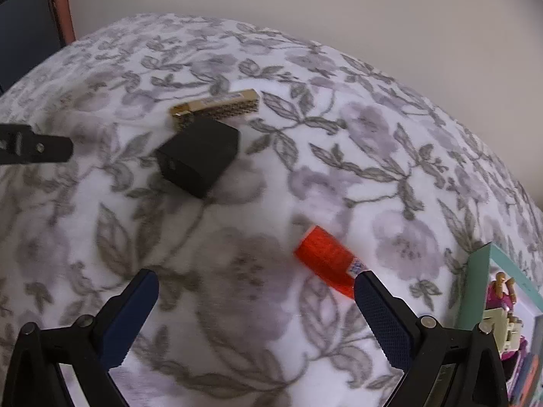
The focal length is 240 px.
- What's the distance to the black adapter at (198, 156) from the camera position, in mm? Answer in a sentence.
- The black adapter at (198, 156) lies at roughly 148 mm from the camera.
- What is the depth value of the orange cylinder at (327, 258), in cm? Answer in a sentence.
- The distance from the camera to the orange cylinder at (327, 258) is 13 cm.
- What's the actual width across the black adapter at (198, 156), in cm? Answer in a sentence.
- To fit around the black adapter at (198, 156), the fingers should spread 5 cm.
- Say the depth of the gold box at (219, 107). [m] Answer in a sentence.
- The gold box at (219, 107) has a depth from the camera of 0.20 m.
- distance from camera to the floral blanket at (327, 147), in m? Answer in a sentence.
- The estimated depth of the floral blanket at (327, 147) from the camera is 0.20 m.
